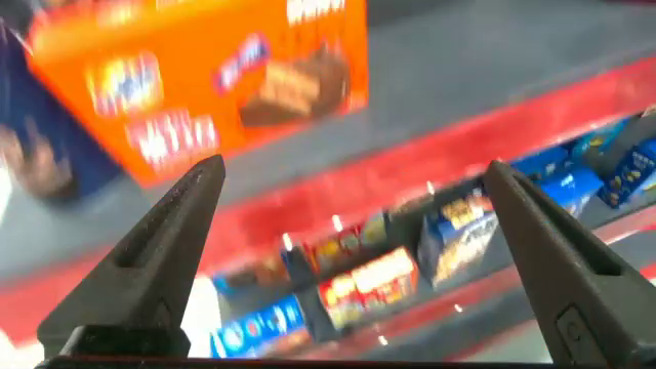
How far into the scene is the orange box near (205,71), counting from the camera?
19.6 centimetres

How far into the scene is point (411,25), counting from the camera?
31.8 centimetres

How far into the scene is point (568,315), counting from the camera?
8.2 centimetres

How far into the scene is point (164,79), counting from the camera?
19.1 centimetres

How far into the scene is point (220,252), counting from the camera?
22.8 centimetres

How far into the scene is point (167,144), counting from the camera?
22.1 centimetres

